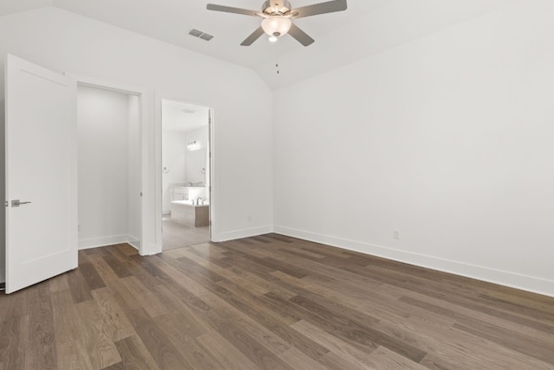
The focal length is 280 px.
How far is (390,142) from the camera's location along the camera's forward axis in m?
4.03

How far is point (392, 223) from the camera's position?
158 inches

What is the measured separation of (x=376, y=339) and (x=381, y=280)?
1249mm

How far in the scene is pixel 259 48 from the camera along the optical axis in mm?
4584

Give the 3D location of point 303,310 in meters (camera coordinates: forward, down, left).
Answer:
(2.49, 1.12, -0.23)

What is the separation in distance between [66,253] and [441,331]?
408cm

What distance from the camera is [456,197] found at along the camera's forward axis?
11.2 feet

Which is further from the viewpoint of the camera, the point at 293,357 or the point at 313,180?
the point at 313,180

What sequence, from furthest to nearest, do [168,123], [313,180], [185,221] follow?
[168,123]
[185,221]
[313,180]

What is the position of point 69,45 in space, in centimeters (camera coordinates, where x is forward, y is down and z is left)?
(353, -183, 272)

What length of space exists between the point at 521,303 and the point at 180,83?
5.16 m

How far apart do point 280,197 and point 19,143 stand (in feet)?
13.4

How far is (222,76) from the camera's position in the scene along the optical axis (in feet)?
16.6

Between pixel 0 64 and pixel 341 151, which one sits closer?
pixel 0 64

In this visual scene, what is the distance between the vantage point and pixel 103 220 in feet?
15.7

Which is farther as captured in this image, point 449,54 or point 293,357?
point 449,54

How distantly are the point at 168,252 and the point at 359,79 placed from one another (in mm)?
4082

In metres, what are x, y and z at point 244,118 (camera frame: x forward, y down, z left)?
(5.40, -1.31, 0.65)

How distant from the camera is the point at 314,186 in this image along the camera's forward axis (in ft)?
16.8

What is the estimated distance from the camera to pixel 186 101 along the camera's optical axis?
4593 millimetres

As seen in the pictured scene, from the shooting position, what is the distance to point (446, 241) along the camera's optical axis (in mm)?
3491

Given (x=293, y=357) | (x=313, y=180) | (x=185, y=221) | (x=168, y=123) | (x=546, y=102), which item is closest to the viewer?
(x=293, y=357)

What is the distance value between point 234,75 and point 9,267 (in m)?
4.27
